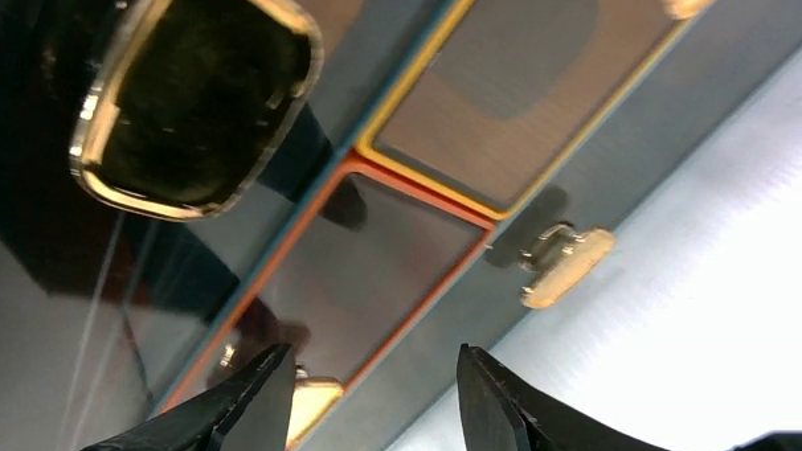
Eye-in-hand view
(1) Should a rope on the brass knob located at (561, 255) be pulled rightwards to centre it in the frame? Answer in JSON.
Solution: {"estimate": "no"}
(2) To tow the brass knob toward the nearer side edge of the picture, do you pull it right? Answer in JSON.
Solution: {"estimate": "yes"}
